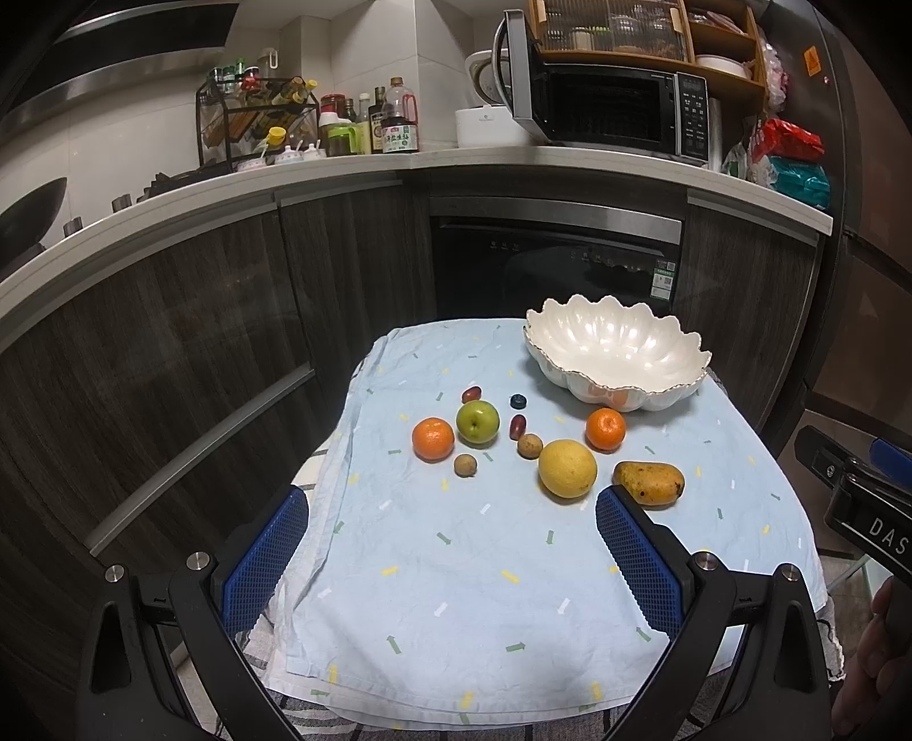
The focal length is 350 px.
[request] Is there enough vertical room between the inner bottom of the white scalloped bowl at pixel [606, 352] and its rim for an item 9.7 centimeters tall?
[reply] no
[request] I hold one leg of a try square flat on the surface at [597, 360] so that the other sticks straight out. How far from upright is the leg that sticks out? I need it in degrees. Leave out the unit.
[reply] 1
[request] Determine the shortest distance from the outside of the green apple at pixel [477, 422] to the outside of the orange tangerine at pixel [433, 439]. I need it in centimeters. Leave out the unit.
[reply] 1.1
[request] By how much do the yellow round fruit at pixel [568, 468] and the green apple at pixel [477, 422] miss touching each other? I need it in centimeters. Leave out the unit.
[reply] 6.3
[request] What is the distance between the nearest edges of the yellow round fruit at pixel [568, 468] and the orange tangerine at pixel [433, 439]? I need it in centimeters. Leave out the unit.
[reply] 9.1
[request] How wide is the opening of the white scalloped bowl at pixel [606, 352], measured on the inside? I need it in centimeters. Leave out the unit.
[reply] 26.9
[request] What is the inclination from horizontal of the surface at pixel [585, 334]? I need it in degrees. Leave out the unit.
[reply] 39
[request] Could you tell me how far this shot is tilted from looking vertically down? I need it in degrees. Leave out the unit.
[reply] 58
